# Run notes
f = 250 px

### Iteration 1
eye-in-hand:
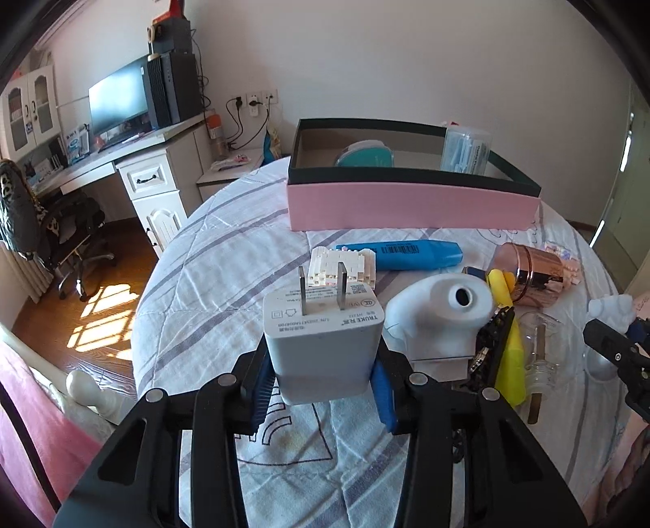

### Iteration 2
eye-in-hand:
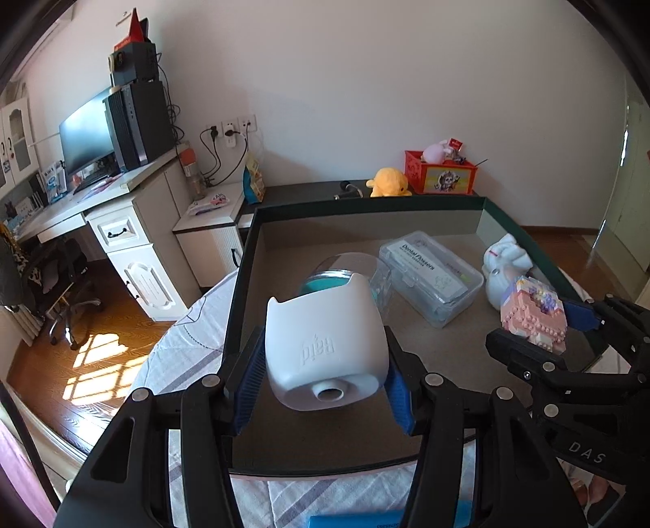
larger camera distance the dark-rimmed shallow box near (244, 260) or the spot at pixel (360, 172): spot at pixel (360, 172)
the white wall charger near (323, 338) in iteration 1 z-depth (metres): 0.08
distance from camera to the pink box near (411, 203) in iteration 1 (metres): 0.21
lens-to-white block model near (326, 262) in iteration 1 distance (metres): 0.16
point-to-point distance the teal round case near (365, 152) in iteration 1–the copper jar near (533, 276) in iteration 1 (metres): 0.20
